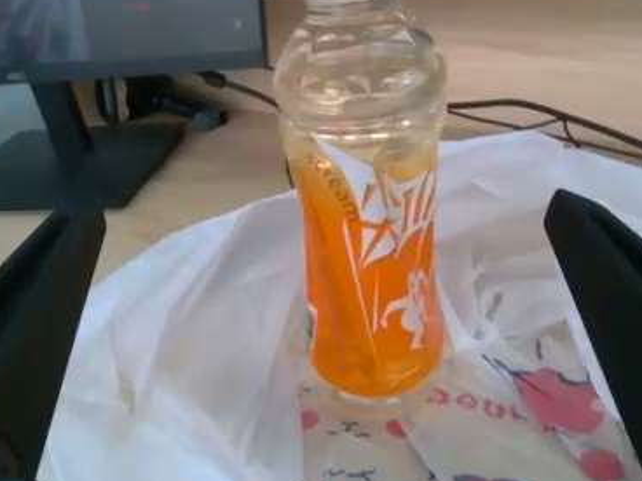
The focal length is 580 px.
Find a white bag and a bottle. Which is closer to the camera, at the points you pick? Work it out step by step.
White bag: pixel (203, 431), depth: about 25.3 cm
Bottle: pixel (361, 65), depth: about 20.1 cm
Compare the depths: 20.1 < 25.3
Answer: bottle
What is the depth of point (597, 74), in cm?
48.3
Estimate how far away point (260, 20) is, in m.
0.474
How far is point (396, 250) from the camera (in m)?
0.238
